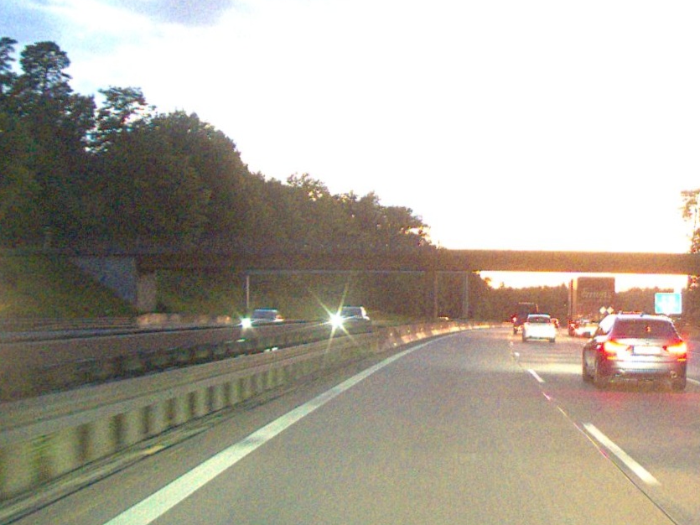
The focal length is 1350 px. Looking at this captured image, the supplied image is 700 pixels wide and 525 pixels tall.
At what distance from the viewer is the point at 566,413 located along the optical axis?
64.3 ft

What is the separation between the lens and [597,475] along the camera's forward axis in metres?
12.3

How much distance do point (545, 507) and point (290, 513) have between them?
1.93 m

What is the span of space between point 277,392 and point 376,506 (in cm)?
1412

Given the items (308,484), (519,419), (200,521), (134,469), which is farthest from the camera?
(519,419)

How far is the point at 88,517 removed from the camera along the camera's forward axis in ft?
31.7

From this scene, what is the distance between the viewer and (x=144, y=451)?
46.5 ft

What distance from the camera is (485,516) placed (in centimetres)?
979

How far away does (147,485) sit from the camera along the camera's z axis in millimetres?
11436

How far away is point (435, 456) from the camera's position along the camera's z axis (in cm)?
1368

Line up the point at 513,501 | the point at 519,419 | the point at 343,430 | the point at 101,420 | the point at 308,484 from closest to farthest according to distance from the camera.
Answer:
the point at 513,501 → the point at 308,484 → the point at 101,420 → the point at 343,430 → the point at 519,419

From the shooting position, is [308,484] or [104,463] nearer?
[308,484]

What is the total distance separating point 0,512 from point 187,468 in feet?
8.82

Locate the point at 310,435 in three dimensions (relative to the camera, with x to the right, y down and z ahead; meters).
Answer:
(-0.45, 1.93, 15.91)

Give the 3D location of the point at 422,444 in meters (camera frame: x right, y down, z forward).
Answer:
(0.79, 1.91, 14.82)

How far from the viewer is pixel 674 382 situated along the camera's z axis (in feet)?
85.0

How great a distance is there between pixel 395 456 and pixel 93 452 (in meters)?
3.26

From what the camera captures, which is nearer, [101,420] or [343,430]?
[101,420]

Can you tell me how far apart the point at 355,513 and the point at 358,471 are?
2486 mm

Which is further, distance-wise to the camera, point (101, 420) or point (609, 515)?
point (101, 420)

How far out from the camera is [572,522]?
9.50m

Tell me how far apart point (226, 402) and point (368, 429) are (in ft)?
18.9

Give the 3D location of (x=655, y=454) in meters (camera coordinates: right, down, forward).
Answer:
(3.23, 1.93, 14.05)
